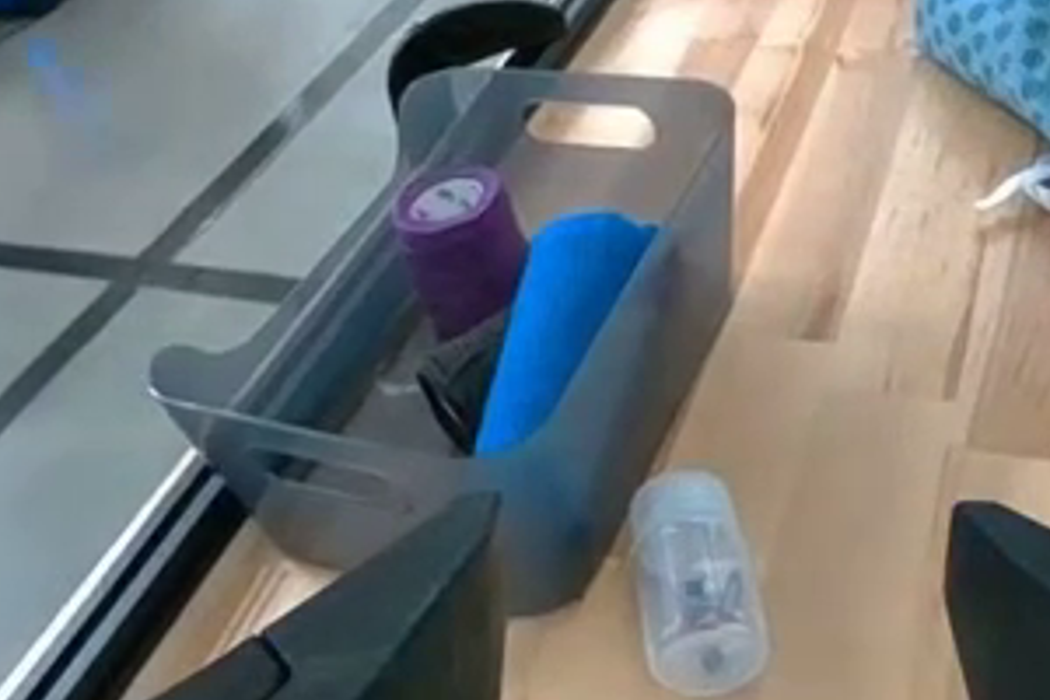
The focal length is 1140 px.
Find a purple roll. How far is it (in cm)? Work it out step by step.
Position in the image: (456, 225)
Edge pixels: (410, 266), (517, 224)
Span in the image = sqrt((517 - 410)^2 + (266 - 224)^2) = 115 px
Physical span: about 4.4 cm
Depth = focal length * physical span / span in the image = 1140 * 4.4 / 115 = 43.6 cm
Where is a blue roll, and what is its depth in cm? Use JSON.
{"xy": [589, 250], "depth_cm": 36.3}
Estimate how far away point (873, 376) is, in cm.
40.8
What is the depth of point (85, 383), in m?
1.924
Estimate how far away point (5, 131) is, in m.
2.700
